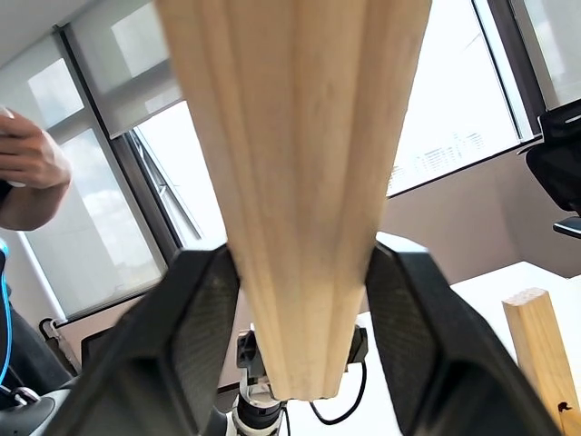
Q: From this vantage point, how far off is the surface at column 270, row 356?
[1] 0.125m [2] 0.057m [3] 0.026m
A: [1]
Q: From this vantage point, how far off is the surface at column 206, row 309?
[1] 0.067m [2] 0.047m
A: [1]
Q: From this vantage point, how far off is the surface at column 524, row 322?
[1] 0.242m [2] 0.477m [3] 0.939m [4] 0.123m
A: [1]
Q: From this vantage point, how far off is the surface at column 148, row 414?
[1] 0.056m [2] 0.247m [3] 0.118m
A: [1]
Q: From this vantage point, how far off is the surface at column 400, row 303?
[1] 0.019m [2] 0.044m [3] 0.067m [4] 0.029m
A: [3]
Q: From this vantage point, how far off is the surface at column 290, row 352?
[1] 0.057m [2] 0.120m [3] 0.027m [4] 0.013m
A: [2]
